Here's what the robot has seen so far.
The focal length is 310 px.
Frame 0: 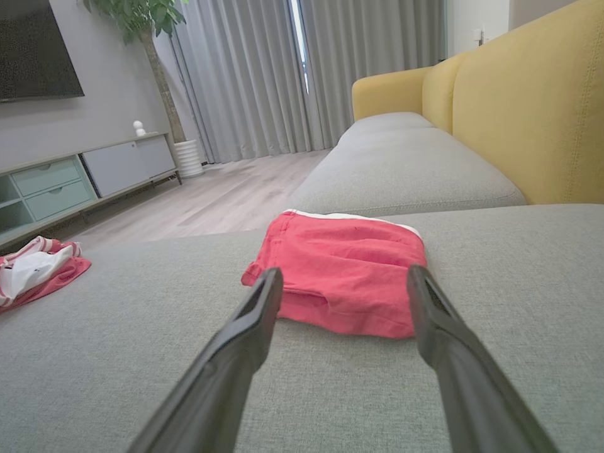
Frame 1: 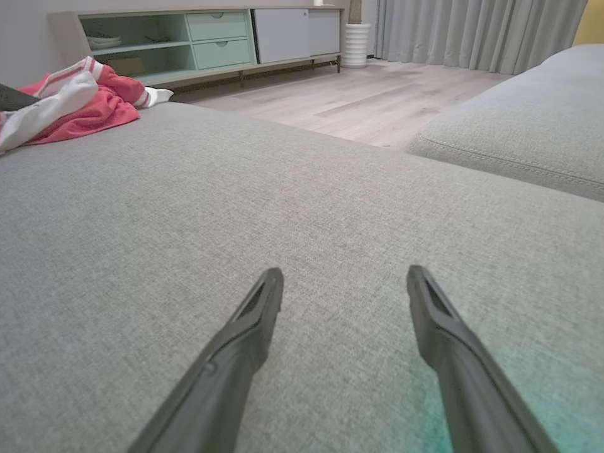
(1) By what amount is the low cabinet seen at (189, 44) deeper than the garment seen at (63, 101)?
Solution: 162.0 centimeters.
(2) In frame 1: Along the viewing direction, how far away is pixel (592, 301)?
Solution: 10.8 centimeters.
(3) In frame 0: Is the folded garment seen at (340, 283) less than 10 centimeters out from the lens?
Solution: Nope.
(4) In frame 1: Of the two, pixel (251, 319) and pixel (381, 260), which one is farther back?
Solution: Pixel (381, 260).
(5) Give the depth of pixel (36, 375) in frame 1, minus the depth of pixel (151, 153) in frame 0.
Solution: -278.6 centimeters.
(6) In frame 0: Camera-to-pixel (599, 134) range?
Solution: 46.0 centimeters.
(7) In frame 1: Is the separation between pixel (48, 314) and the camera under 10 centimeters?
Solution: Nope.
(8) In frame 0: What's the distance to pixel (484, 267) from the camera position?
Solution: 29.0 centimeters.
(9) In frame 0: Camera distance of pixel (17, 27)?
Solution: 221.1 centimeters.
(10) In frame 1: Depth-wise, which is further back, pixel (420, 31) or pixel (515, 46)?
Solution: Pixel (420, 31).
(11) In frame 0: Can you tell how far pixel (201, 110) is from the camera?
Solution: 404.8 centimeters.
